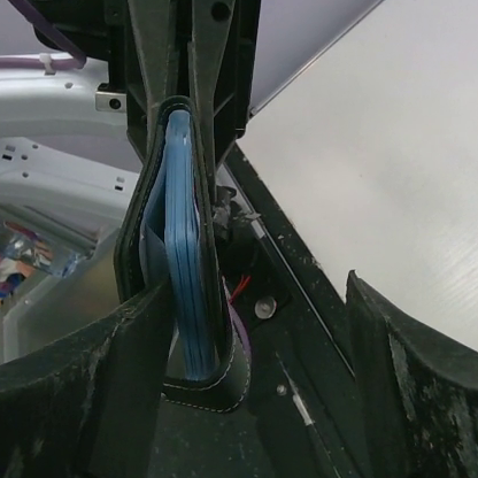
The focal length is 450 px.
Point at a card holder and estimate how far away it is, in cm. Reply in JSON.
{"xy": [163, 246], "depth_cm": 12.8}
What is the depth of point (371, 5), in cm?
76.6
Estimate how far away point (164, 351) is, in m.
0.129
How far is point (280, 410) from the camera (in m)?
0.490
